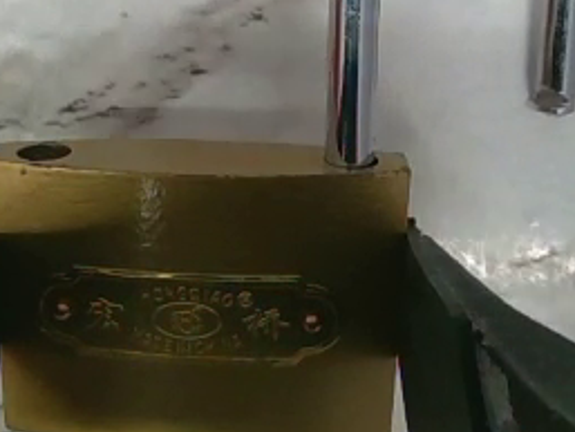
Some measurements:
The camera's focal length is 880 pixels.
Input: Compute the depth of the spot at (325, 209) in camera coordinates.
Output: 5.3 in
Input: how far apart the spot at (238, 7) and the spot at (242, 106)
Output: 0.7 in
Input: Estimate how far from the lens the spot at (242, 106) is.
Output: 6.6 in
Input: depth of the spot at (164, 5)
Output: 6.4 in
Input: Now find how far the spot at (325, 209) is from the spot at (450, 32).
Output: 2.0 in
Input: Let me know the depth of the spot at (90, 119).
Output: 6.7 in
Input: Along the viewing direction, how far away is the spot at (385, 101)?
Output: 6.6 in
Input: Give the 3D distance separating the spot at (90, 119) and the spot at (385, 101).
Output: 2.3 in
